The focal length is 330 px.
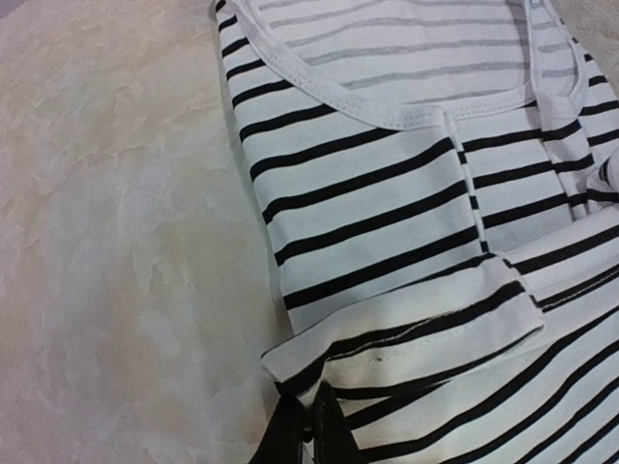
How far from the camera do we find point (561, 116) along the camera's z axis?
0.402ft

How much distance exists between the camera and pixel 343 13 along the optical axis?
162 mm

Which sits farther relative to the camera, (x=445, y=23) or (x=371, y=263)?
(x=445, y=23)

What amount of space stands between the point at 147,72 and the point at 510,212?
0.206 metres

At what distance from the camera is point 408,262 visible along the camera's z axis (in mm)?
126

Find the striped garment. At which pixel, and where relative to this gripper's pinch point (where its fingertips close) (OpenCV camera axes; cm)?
(406, 213), offset (4.0, -5.8, 3.7)

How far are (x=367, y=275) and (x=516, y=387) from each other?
3.09 inches

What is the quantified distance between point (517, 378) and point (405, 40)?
17.4 centimetres

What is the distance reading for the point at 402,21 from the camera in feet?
0.521

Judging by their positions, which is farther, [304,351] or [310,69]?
[310,69]

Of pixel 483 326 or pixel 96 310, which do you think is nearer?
pixel 483 326

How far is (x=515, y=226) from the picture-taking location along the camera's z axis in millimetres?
131

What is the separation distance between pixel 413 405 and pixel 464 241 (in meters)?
0.067

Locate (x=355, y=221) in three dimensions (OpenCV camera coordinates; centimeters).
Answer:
(1.9, -0.2, 13.1)

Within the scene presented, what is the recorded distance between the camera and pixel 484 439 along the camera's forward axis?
3.87 inches

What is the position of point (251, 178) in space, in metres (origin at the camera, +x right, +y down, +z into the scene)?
(-0.024, -0.021, 0.138)

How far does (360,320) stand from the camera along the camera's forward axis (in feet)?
0.317

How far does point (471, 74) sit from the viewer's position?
149 mm
